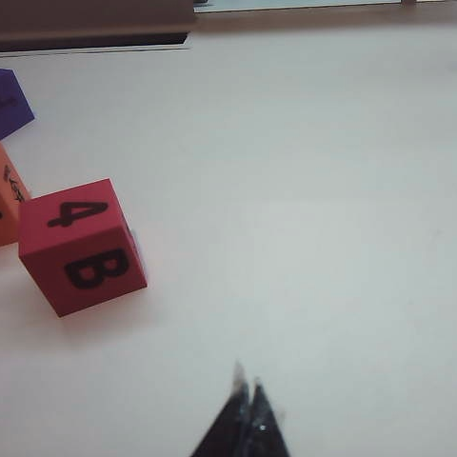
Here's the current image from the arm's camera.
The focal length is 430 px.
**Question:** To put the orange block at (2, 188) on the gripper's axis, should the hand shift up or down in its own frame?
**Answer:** down

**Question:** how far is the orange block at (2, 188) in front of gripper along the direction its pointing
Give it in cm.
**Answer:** 18.8 cm

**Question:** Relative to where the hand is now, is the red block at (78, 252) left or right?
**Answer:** left

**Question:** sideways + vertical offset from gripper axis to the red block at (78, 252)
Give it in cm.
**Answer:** left by 10.6 cm and down by 5.1 cm

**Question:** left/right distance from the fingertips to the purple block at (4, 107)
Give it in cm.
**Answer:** left by 26.7 cm

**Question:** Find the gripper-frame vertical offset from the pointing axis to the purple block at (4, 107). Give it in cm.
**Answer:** down by 3.5 cm

